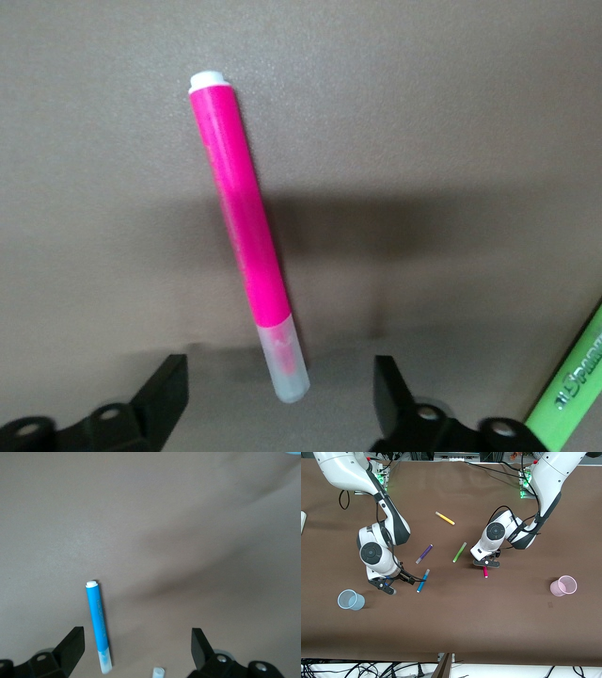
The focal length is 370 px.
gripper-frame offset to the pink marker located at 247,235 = 0.01 m to the left, 0.06 m up, 0.02 m back
